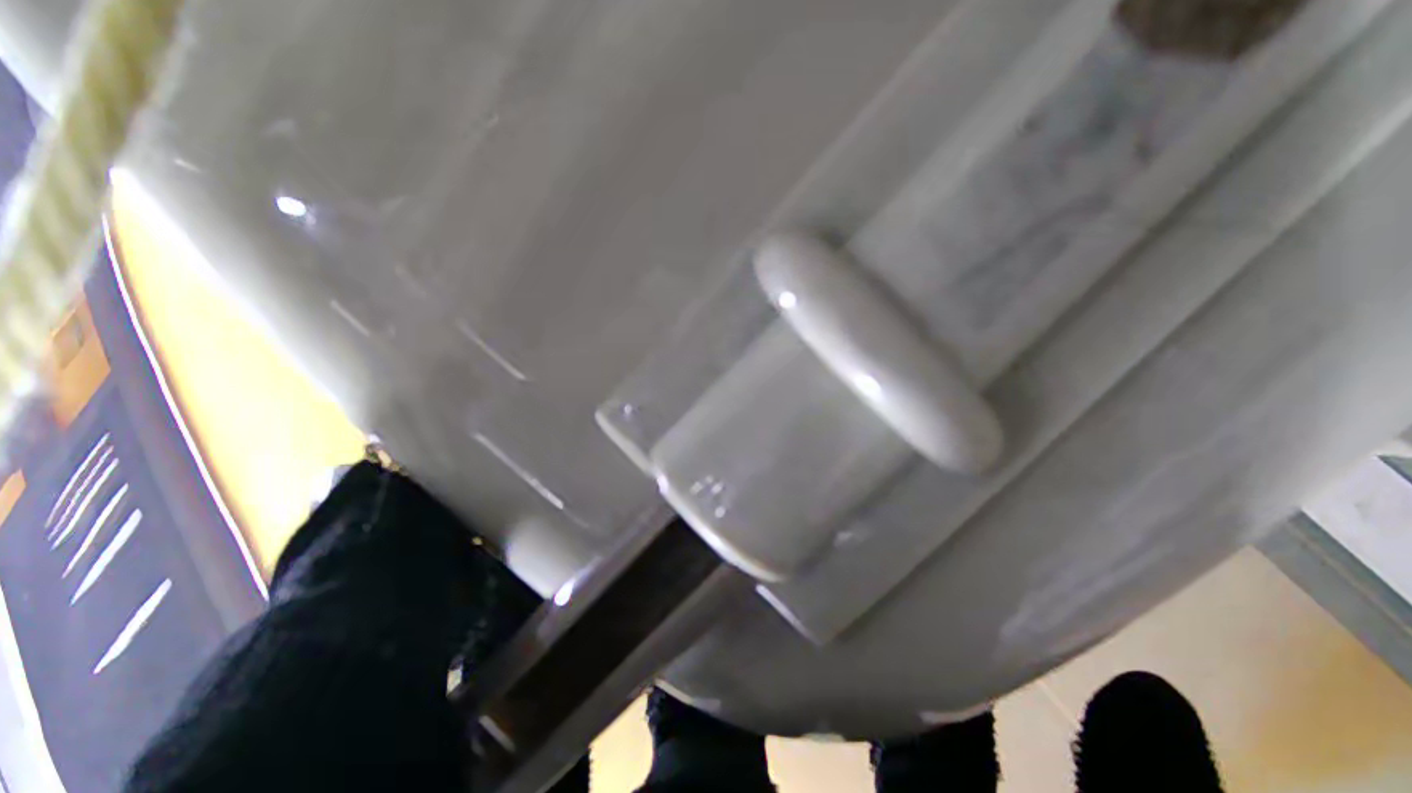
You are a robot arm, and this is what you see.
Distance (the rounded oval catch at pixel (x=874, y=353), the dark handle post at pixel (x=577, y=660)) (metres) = 0.04
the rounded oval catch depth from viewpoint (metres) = 0.06
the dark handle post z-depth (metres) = 0.08
